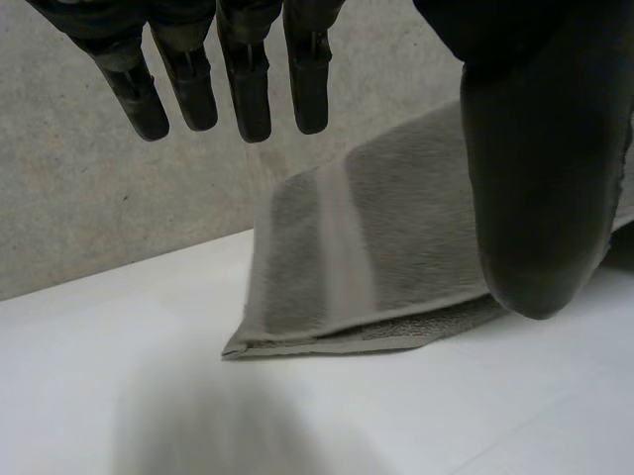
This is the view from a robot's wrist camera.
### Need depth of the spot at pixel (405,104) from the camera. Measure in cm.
around 76.2 cm

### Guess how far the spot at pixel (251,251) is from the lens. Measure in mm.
around 553 mm

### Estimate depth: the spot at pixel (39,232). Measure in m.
around 0.545 m

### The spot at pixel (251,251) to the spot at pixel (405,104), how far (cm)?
around 44.2 cm

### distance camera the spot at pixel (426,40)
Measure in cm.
around 75.2 cm

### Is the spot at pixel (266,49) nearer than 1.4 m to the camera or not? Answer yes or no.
yes

